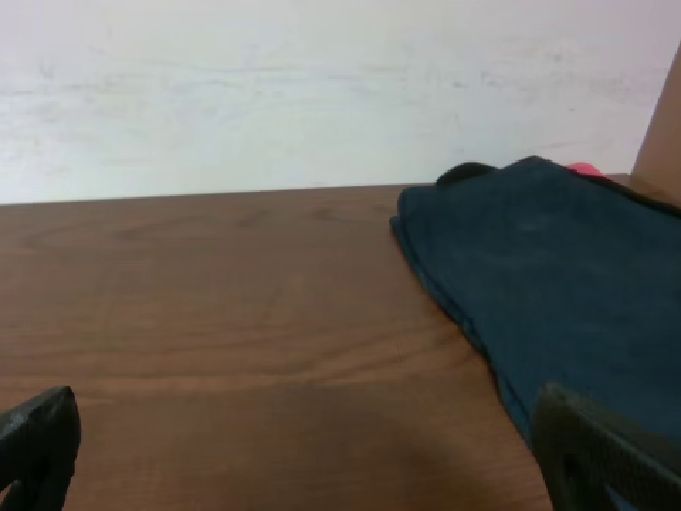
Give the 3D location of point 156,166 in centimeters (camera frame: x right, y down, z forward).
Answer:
(-22.7, -10.9, 54.9)

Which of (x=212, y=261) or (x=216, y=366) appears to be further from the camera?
(x=212, y=261)

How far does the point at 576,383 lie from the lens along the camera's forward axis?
0.320 metres

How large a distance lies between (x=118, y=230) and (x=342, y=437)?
1.161 feet

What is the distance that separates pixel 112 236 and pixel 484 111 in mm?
470

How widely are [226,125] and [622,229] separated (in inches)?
17.08

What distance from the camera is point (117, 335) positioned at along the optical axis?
35.1cm

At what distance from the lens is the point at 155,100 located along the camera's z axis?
510 millimetres

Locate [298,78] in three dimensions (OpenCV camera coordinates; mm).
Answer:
(-49, -203, 526)

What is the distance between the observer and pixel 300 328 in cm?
37.0

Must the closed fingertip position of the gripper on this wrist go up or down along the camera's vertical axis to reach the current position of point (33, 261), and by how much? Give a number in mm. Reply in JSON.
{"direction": "up", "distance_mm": 28}

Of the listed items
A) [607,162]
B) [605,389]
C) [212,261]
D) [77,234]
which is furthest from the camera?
[607,162]

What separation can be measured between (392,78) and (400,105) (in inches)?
1.36

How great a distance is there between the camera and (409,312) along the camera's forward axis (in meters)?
0.393

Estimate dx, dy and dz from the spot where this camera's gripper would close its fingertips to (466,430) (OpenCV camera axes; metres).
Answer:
(0.086, 0.074, 0.198)

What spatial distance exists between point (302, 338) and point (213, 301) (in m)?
0.090

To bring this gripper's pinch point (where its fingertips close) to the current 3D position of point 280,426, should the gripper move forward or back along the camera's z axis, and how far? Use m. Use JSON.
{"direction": "forward", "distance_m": 0.192}

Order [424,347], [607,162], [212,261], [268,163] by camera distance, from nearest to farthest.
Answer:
[424,347] → [212,261] → [268,163] → [607,162]

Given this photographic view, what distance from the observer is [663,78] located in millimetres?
612

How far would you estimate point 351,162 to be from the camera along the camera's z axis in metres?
0.591

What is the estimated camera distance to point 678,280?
40.8 cm

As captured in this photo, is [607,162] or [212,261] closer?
[212,261]

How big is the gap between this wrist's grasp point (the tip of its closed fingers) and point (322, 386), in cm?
23.0

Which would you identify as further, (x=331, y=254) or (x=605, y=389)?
(x=331, y=254)

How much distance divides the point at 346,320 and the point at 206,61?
33.1cm

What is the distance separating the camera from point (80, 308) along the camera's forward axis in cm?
37.6

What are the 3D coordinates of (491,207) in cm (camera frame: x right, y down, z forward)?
(15.8, -5.0, 49.9)
